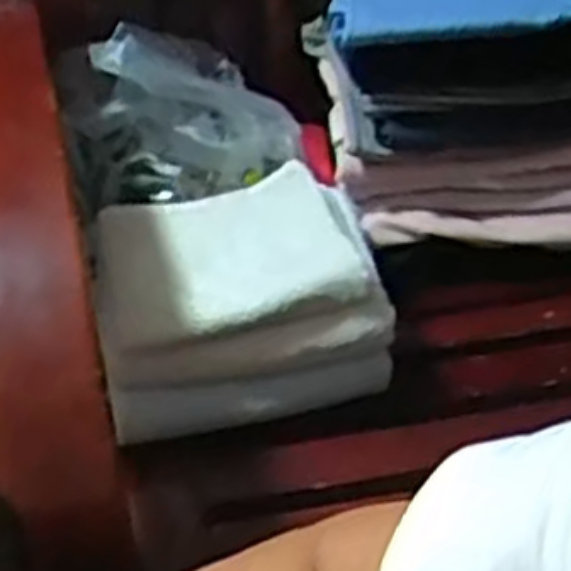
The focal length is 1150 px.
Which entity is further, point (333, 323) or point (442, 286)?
point (442, 286)

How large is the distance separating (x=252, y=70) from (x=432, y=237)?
0.255m

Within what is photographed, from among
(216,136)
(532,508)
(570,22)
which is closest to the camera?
(532,508)

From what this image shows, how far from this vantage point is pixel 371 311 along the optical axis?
2.460ft

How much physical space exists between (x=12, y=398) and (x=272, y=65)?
0.565 m

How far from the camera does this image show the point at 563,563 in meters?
0.334

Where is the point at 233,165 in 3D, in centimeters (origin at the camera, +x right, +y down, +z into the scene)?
(-4.2, -9.6, 92.0)

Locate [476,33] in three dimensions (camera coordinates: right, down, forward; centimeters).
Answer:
(13.5, -17.9, 82.3)

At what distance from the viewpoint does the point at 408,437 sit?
78.5 cm

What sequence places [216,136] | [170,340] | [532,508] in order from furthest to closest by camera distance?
[216,136] → [170,340] → [532,508]

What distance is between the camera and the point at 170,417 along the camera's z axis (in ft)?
2.450

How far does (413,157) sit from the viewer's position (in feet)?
2.890

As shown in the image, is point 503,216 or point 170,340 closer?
point 170,340

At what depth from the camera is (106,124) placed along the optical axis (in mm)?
938

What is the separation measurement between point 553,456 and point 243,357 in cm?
38.3

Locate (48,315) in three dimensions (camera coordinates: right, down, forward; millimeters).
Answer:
(-113, 14, 542)

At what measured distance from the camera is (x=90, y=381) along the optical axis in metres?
0.527

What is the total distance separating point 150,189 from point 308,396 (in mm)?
281

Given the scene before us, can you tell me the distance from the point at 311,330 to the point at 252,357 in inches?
1.66

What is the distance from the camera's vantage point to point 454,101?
0.856 metres

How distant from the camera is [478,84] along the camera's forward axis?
866mm

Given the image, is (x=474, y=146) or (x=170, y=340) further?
(x=474, y=146)

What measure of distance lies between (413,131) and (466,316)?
14.7 cm
